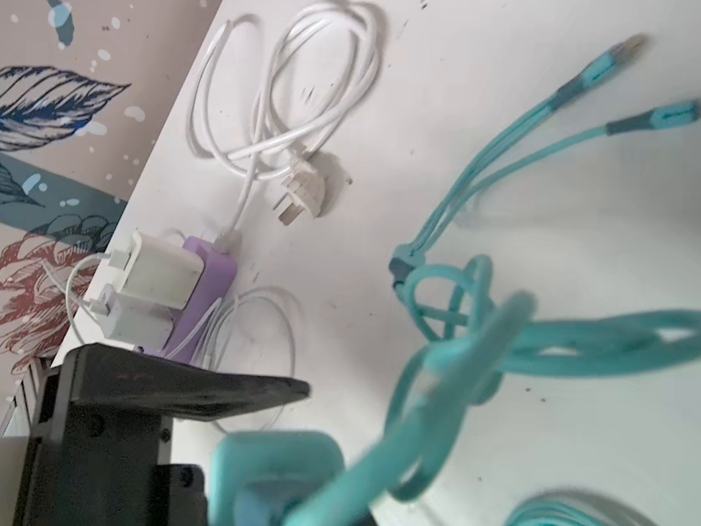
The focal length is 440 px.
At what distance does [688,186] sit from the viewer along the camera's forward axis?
22.2cm

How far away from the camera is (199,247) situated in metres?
0.372

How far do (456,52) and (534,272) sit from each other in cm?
14.9

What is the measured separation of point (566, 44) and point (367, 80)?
128 millimetres

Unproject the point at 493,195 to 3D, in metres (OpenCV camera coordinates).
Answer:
(0.078, -0.035, 0.270)

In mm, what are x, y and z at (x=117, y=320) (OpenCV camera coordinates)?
(-187, 44, 331)

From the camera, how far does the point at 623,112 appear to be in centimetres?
24.4

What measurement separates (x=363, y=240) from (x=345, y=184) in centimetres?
4.7

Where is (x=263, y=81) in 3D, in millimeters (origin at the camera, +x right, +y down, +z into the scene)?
(-81, -154, 397)

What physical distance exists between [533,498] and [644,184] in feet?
0.478

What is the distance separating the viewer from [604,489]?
211 mm

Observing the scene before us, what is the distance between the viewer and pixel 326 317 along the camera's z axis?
31.6cm

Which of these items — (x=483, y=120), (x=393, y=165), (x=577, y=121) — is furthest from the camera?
(x=393, y=165)

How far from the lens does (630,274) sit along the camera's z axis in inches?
8.86

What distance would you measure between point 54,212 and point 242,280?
363 mm

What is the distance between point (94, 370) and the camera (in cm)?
14.5

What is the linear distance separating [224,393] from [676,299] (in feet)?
0.634

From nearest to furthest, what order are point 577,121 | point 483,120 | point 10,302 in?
point 577,121 < point 483,120 < point 10,302

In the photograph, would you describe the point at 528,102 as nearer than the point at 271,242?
Yes

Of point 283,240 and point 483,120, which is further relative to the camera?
point 283,240

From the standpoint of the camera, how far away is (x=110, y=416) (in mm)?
153

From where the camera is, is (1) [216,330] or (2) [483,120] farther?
(1) [216,330]

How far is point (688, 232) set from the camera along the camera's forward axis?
218 millimetres
